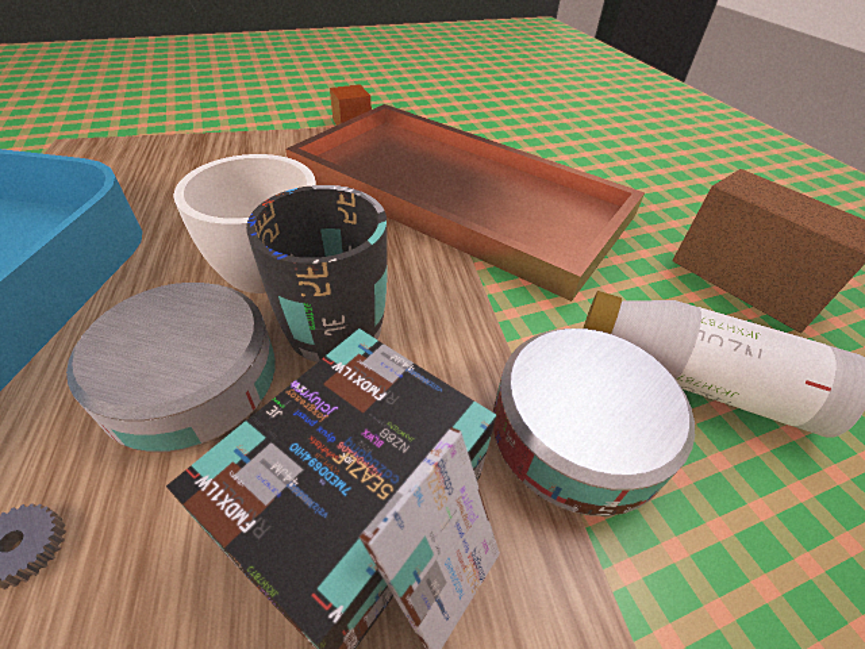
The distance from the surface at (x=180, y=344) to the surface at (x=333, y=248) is 95 millimetres.
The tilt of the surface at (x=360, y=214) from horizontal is 90°.
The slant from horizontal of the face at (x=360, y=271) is 89°.
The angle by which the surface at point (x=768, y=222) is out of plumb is 0°.
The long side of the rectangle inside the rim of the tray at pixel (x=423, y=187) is 245 millimetres.
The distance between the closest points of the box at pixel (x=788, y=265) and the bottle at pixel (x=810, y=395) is 47 millimetres.
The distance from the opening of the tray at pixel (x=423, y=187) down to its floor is 13 millimetres.
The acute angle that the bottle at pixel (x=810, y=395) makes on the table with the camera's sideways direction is 24°.
